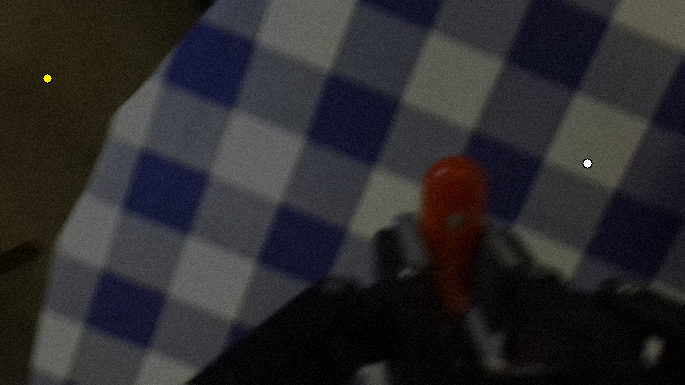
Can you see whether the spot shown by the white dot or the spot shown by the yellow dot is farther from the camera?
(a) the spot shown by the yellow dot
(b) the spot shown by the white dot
(a)
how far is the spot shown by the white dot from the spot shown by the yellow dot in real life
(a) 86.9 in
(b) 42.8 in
(b)
